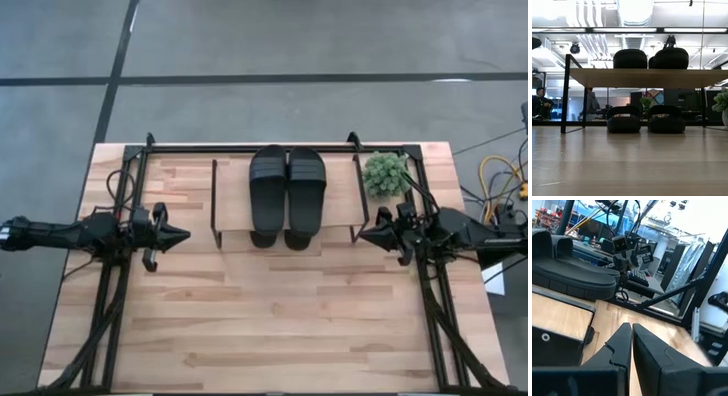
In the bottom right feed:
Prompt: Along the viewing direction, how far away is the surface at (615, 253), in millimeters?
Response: approx. 583 mm

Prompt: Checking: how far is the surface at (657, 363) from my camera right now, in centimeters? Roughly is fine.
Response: approx. 6 cm

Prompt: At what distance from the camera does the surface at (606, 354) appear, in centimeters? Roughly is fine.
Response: approx. 7 cm

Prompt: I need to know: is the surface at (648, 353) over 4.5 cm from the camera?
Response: yes

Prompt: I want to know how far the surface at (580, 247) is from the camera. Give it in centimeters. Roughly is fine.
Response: approx. 102 cm

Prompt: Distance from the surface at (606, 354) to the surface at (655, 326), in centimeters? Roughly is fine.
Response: approx. 62 cm

